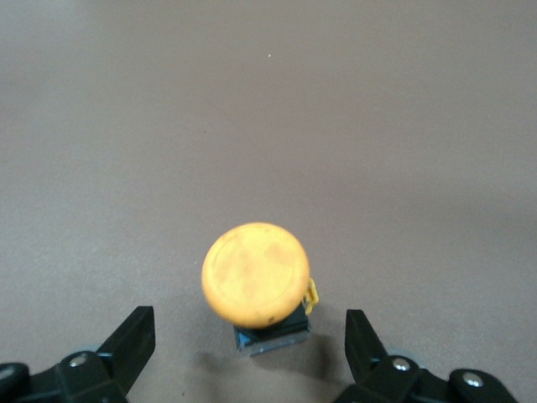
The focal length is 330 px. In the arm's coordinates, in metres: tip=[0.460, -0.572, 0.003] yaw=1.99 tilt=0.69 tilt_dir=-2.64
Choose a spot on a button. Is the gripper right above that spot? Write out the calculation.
Button: at (257, 276)
Where the gripper would land: (250, 328)
Offset right in the picture ≈ 0.011 m
Offset up in the picture ≈ 0.000 m
Picture right, in the arm's axes = (cos(yaw), sin(yaw)) = (cos(1.99), sin(1.99)) = (-0.407, 0.913)
Picture up, in the arm's axes = (-sin(yaw), cos(yaw)) = (-0.913, -0.407)
Move = offset right · picture right + offset up · picture up = 0.011 · (-0.407, 0.913) + 0.000 · (-0.913, -0.407) = (-0.004, 0.010) m
Target = tip + move = (0.460, -0.572) + (-0.004, 0.010) = (0.456, -0.562) m
Distance to move = √((-0.004)² + 0.010²) = 0.011 m
Lined up (within 0.02 m)? 0.011 < 0.02, so yes
